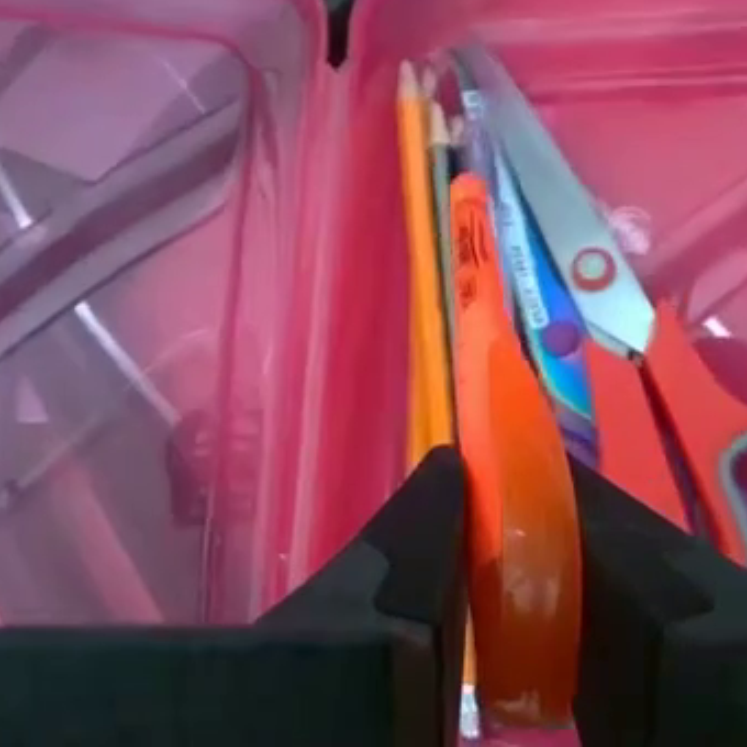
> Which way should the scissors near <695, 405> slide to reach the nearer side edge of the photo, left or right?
Right.
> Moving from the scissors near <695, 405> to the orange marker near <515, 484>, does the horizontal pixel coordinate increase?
No.
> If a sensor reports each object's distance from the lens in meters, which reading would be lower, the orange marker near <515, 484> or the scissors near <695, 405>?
The orange marker.
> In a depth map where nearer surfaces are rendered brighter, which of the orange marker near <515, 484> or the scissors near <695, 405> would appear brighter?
The orange marker.
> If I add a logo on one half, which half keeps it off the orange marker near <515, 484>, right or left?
Left.
